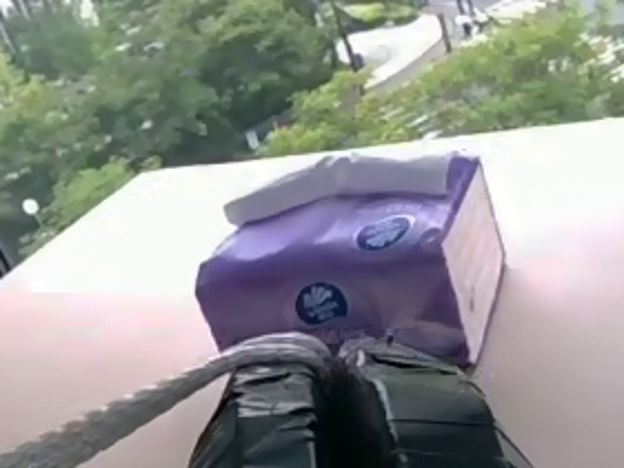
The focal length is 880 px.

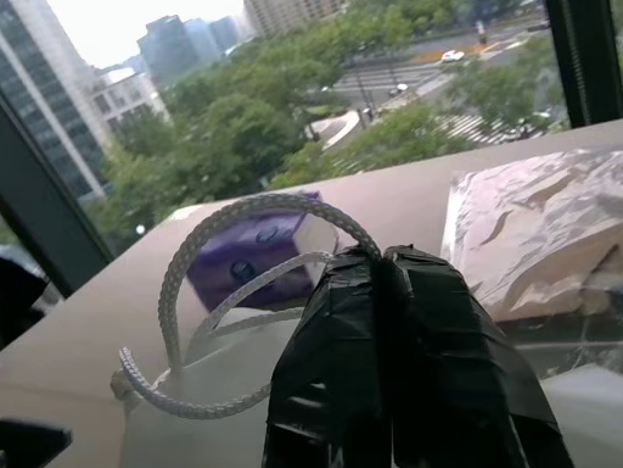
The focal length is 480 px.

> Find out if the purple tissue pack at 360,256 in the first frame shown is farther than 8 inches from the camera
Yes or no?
yes
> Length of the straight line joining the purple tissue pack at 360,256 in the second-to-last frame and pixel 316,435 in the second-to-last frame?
11.1 inches
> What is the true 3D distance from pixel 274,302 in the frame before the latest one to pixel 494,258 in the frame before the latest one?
4.2 inches
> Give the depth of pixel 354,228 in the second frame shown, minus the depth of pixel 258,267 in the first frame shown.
-10.7 inches
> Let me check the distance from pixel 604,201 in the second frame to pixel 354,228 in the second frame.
10.0 inches
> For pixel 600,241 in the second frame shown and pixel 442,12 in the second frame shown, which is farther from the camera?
pixel 442,12 in the second frame shown
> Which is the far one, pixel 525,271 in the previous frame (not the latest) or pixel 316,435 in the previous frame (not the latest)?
pixel 525,271 in the previous frame (not the latest)
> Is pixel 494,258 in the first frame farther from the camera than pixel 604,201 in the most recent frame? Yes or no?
yes
